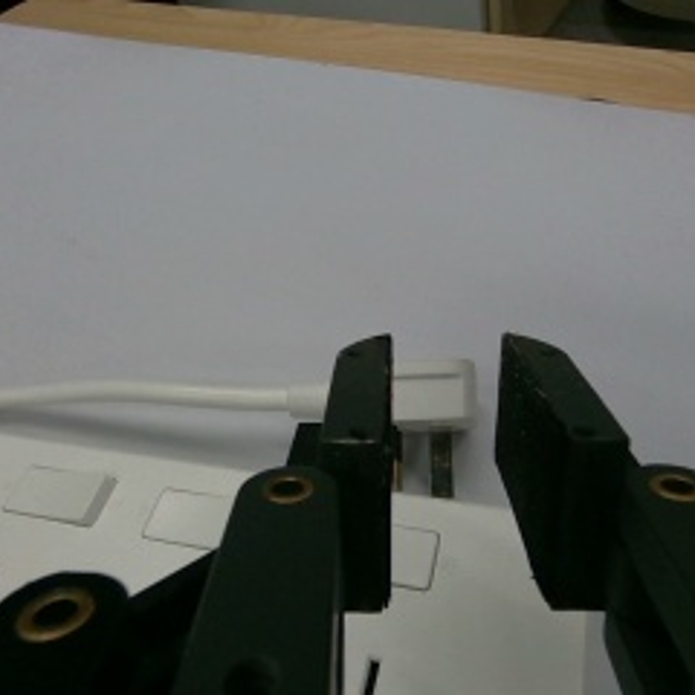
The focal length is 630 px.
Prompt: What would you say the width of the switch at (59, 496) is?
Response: 1.4cm.

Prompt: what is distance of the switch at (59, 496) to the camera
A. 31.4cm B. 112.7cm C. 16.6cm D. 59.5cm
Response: C. 16.6cm

